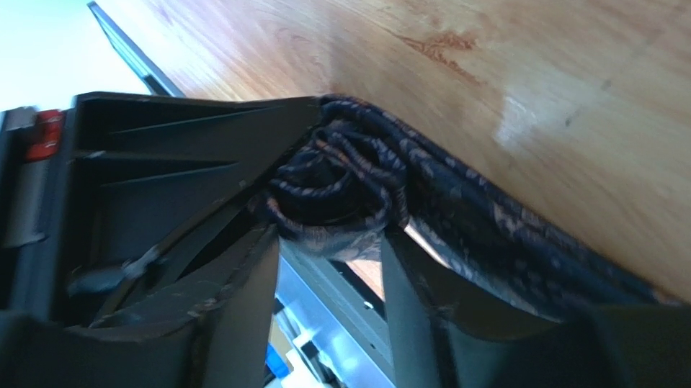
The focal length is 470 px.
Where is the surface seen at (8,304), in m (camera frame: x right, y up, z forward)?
(-0.087, -0.028, 0.116)

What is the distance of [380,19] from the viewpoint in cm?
11.7

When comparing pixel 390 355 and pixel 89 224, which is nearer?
pixel 89 224

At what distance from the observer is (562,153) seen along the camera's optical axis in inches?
3.76

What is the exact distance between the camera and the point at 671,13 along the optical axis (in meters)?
0.064

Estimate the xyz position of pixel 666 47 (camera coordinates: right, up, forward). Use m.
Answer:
(0.046, 0.021, 0.067)

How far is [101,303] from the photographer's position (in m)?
0.122

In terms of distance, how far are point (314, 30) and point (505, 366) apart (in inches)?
4.96

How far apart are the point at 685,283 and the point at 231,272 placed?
8.9cm

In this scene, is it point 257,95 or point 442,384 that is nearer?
point 442,384

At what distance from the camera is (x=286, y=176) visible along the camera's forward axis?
0.148 metres

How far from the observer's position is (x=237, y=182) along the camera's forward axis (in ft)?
0.484

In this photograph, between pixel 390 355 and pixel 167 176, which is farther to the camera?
pixel 390 355

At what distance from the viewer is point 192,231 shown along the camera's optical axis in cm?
13.4

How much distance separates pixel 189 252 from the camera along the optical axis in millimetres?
135

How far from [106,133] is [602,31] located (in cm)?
14.8

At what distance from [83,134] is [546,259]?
0.455 ft

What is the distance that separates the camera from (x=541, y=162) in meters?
0.102

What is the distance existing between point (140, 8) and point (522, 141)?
1.187 feet

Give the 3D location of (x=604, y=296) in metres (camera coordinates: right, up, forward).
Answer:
(0.055, -0.022, 0.102)

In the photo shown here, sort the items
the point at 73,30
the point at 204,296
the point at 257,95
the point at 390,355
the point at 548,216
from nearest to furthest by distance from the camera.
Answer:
the point at 204,296
the point at 548,216
the point at 257,95
the point at 390,355
the point at 73,30

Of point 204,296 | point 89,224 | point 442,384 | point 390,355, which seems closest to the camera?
point 442,384

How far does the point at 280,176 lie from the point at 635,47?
0.104m
